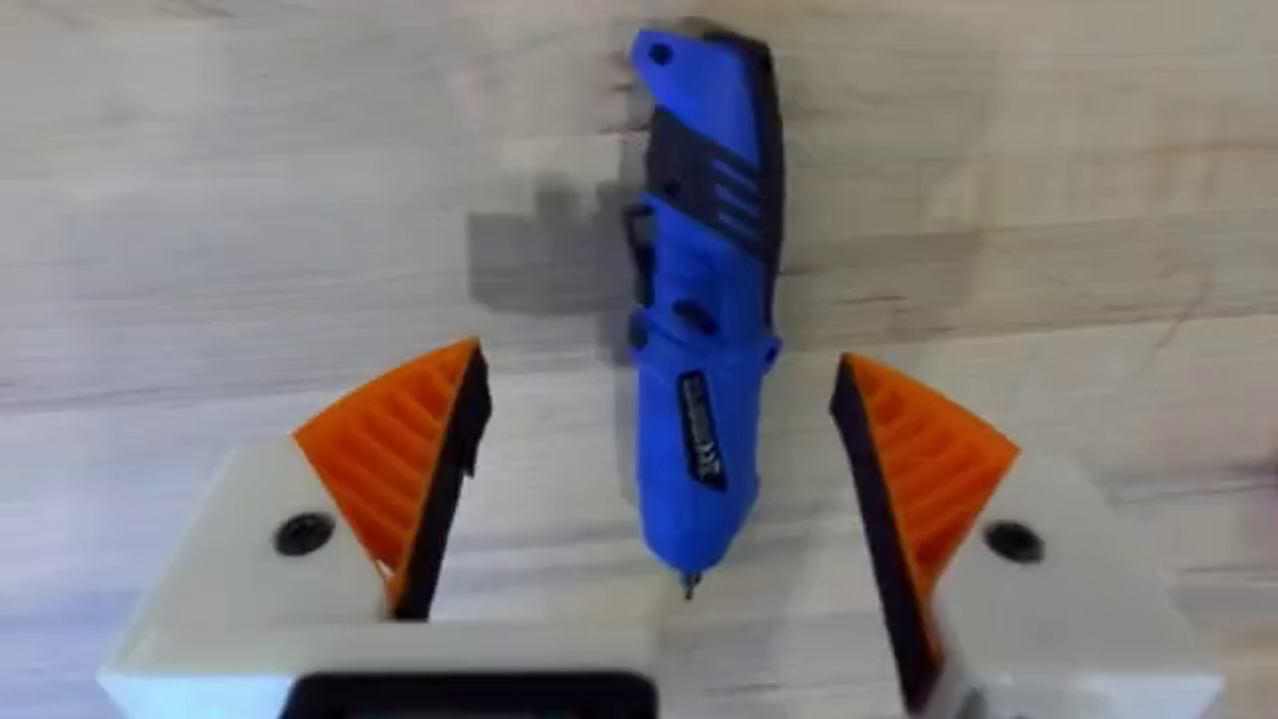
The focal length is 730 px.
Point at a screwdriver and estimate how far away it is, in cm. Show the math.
Position in the image: (697, 342)
Edge pixels: (635, 310), (770, 314)
Span in the image = sqrt((770 - 635)^2 + (314 - 310)^2) = 135 px
True span: about 4.9 cm
Distance from the camera = focal length * true span / span in the image = 730 * 4.9 / 135 = 26.5 cm
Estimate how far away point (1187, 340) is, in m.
0.31
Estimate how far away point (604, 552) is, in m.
0.34
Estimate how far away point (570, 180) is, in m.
0.27
